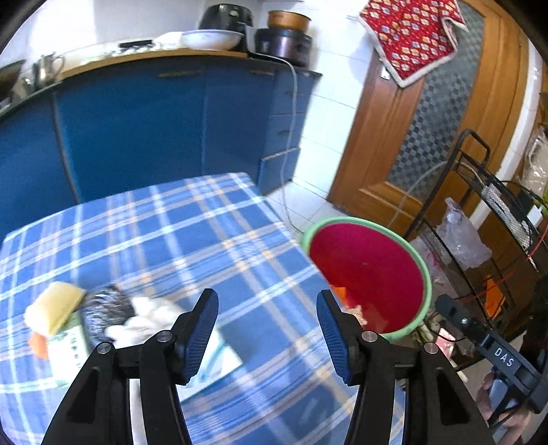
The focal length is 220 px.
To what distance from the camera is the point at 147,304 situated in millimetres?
168

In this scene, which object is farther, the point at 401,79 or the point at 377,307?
the point at 401,79

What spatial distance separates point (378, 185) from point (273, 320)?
1.149 meters

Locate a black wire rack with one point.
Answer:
(493, 222)

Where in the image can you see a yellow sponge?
(55, 306)

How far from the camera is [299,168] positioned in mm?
1460

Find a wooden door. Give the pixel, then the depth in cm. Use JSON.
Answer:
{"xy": [433, 130], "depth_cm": 81.9}

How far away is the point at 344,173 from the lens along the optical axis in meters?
1.221

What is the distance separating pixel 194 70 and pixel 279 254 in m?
0.608

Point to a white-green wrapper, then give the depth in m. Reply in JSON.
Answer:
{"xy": [218, 359], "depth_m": 0.155}

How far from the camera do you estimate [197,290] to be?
22.3 cm

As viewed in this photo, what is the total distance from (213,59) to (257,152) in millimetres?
556

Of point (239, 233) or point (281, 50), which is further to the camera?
point (281, 50)

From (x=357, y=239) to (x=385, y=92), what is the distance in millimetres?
905

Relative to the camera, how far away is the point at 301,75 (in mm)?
945

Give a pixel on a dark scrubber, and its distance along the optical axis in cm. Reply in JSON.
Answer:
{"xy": [105, 308], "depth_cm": 14.5}

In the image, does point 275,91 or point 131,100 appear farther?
point 275,91

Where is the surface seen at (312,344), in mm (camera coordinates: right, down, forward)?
(40, 124, 196)

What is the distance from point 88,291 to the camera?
0.599 ft

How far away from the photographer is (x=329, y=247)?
0.432 meters

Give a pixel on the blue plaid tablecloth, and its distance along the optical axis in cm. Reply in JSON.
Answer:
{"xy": [189, 236], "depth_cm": 28.0}

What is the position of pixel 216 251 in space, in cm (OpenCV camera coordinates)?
(-7.4, 3.6, 26.9)

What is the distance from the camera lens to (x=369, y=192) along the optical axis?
1189mm
